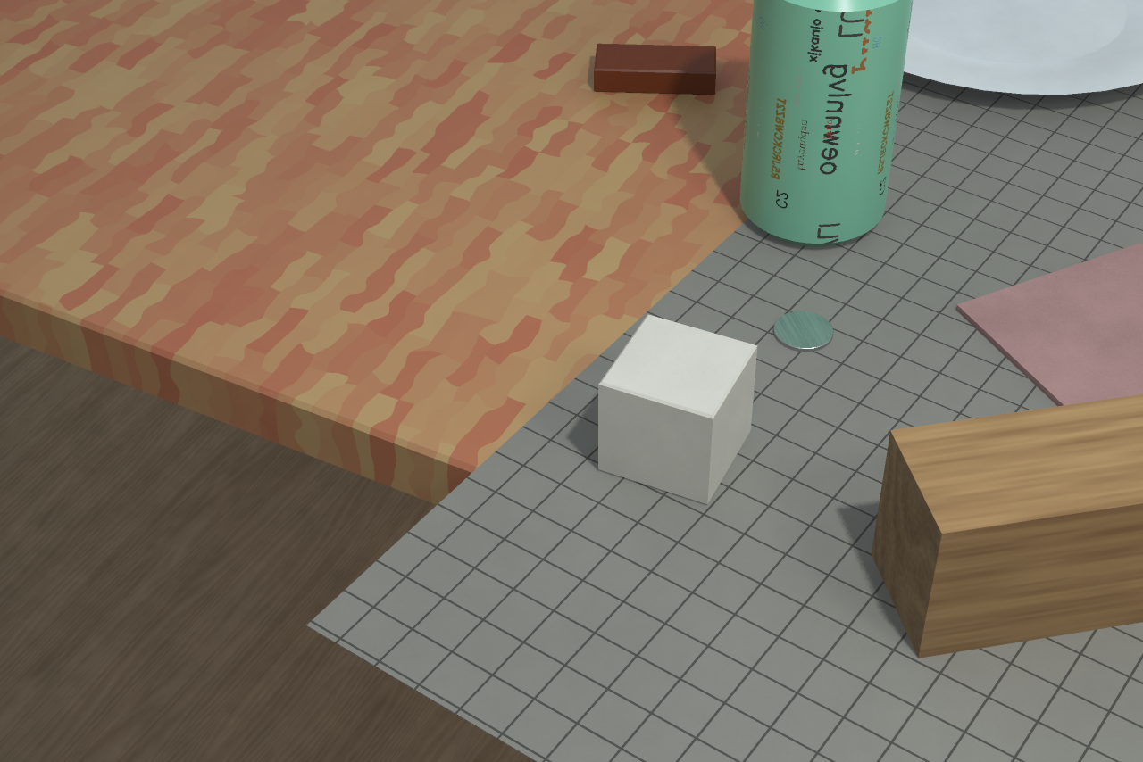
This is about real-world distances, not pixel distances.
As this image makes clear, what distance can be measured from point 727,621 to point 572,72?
37.2cm

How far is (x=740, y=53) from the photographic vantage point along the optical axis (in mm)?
890

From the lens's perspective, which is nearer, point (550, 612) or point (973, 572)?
point (973, 572)

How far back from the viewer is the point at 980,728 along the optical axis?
562mm

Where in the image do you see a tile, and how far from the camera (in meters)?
(1072,327), 0.713 meters

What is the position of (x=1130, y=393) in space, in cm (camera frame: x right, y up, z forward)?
(22.2, -0.5, 68.2)

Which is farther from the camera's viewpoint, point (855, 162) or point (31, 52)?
point (31, 52)

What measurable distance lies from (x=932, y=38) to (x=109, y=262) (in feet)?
1.413

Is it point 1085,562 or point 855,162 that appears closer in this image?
point 1085,562

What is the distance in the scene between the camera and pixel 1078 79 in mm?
842

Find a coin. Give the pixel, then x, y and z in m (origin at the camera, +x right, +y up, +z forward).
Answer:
(803, 331), at (0.096, 0.021, 0.714)

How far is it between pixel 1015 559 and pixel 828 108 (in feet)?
0.752

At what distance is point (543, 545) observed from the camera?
0.626 metres

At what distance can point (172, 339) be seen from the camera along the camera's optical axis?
0.717 meters

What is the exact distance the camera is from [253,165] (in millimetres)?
815

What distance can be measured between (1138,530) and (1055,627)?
0.158ft

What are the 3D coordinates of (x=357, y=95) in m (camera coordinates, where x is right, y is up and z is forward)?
(-0.107, 0.143, 0.862)

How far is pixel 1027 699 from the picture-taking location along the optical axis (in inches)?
22.49

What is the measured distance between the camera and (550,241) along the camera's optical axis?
0.767 meters
